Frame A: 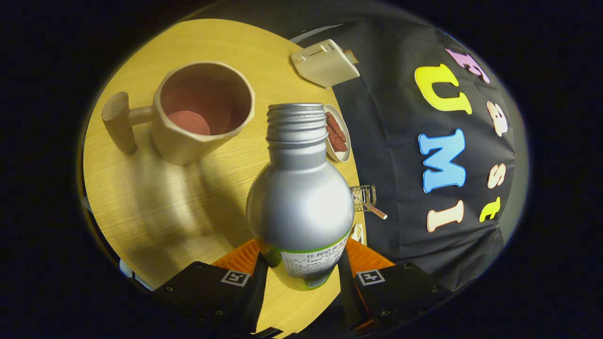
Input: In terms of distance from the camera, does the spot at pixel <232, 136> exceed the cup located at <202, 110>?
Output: no
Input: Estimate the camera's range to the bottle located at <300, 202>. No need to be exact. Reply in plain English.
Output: Looking through the camera, the bottle located at <300, 202> is about 7 cm away.
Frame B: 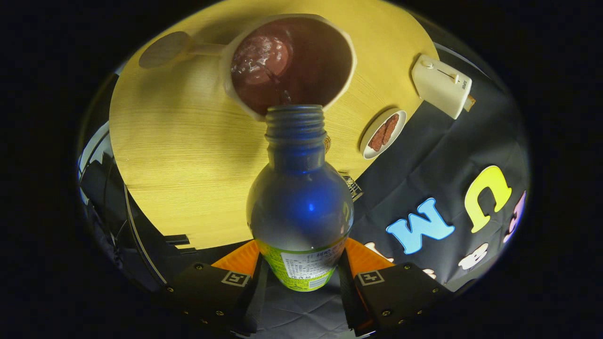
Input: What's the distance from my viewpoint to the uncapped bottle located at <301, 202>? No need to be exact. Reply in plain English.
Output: The uncapped bottle located at <301, 202> is at a depth of 7 cm.
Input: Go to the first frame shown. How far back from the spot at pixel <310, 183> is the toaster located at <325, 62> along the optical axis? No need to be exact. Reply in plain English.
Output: The distance from the camera to the toaster located at <325, 62> minus the distance to the spot at pixel <310, 183> comes out to 28 cm.
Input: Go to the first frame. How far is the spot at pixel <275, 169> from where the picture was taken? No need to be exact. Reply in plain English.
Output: The distance from the camera to the spot at pixel <275, 169> is 8 cm.
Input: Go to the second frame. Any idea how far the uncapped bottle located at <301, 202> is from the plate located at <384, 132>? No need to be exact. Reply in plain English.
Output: The distance separating the uncapped bottle located at <301, 202> and the plate located at <384, 132> is roughly 47 cm.
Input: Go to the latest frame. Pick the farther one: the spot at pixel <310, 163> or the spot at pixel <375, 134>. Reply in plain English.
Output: Checking the spot at pixel <310, 163> against the spot at pixel <375, 134>, the farther from the camera turns out to be the spot at pixel <375, 134>.
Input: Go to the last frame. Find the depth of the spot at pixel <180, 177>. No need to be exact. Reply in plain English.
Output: Along the camera's viewing axis, the spot at pixel <180, 177> is 21 cm out.
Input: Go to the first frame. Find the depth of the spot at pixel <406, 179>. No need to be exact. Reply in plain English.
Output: As far as I can tell, the spot at pixel <406, 179> is 67 cm from the camera.
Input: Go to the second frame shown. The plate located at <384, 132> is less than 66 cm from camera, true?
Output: yes
